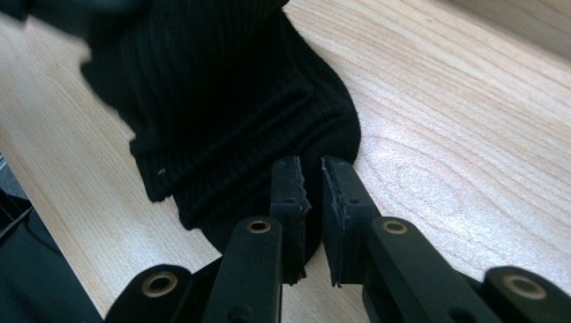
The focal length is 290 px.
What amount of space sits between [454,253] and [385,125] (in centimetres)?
5.3

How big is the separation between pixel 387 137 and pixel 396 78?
2.6 cm

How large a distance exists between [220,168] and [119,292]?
8.1cm

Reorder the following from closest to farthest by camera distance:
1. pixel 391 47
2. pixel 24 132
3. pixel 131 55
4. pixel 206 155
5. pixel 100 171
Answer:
pixel 131 55
pixel 206 155
pixel 391 47
pixel 100 171
pixel 24 132

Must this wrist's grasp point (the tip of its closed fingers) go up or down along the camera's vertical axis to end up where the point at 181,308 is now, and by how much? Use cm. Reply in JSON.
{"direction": "down", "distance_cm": 1.6}

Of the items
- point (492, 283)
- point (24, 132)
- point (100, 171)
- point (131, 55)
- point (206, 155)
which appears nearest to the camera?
point (492, 283)

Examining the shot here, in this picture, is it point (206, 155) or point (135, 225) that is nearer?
point (206, 155)

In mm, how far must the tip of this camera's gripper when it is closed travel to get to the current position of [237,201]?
29

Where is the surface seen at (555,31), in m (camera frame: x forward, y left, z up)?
(0.110, -0.102, 0.049)

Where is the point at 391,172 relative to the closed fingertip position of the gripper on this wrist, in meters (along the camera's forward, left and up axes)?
(0.000, -0.032, 0.002)

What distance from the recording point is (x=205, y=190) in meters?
0.099

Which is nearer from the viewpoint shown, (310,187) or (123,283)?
(310,187)

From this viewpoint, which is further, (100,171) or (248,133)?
(100,171)

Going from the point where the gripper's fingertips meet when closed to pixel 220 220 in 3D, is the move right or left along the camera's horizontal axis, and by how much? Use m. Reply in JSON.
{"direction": "left", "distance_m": 0.031}

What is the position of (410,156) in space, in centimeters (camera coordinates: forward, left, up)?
(11.2, -4.8, 0.2)

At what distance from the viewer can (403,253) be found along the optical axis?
53 millimetres

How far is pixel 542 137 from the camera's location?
0.336 feet

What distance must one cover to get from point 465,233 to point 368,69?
7.4cm

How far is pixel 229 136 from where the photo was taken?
9.6 centimetres

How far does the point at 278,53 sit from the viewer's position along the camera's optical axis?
3.94 inches

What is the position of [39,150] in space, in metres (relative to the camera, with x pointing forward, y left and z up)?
(0.162, 0.137, 0.006)

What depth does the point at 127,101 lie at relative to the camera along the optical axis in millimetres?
81

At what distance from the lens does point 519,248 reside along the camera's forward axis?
96 mm

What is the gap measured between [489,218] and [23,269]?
301 mm

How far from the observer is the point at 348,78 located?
12.7 centimetres

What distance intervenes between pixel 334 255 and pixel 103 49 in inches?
2.98

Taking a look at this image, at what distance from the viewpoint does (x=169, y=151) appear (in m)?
0.105
